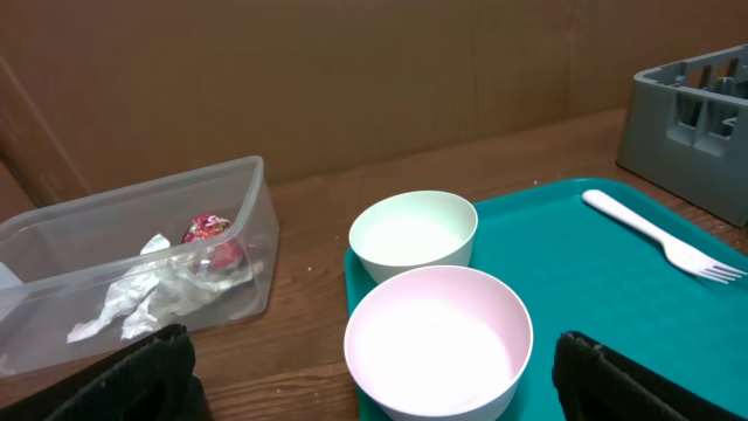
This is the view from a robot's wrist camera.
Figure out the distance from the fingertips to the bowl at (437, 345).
197 mm
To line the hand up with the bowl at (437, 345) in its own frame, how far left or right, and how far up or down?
right 46 mm, down 137 mm
